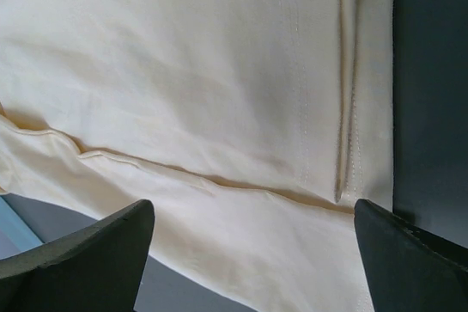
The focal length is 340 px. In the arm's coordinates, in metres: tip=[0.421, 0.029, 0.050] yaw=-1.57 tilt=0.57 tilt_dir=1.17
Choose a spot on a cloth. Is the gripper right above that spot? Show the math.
Cloth: pixel (185, 81)
Where the gripper would land: (283, 170)
Offset right in the picture: about -0.055 m
Offset up in the picture: about 0.036 m
Picture right, in the arm's axes = (cos(yaw), sin(yaw)) = (cos(-1.57), sin(-1.57)) = (0.001, -1.000)
Picture up, in the arm's axes = (-sin(yaw), cos(yaw)) = (1.000, 0.001)
Move = offset right * picture right + offset up * picture up = -0.055 * (0.001, -1.000) + 0.036 * (1.000, 0.001) = (0.036, 0.055) m
Target = tip + move = (0.421, 0.029) + (0.036, 0.055) = (0.457, 0.084) m
Length of the move = sqrt(0.036^2 + 0.055^2) = 0.066 m
Lined up (within 0.02 m)? 0.066 >= 0.02, so no
